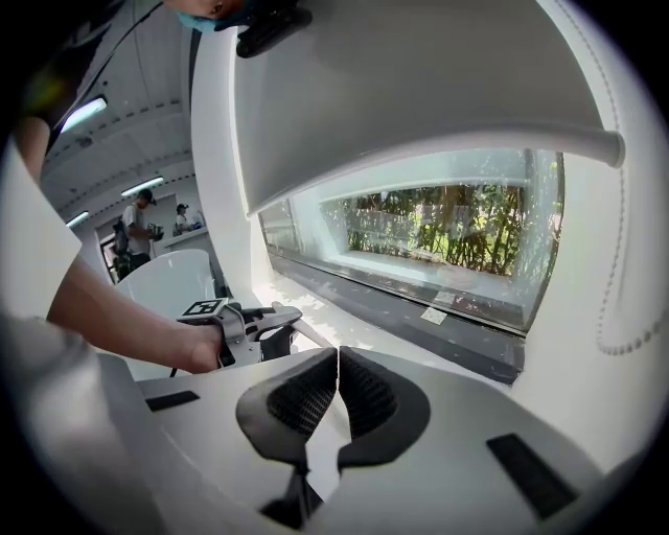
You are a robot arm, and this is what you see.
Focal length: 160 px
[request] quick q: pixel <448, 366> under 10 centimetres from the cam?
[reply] No.
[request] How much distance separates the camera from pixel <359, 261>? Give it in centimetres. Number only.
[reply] 78.5
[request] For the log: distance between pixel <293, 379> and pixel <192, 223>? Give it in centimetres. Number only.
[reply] 203.7
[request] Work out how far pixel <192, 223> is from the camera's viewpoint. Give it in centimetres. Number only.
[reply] 132.0
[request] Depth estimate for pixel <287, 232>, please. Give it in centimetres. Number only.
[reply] 105.4
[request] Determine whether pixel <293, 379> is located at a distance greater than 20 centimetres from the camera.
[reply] No.
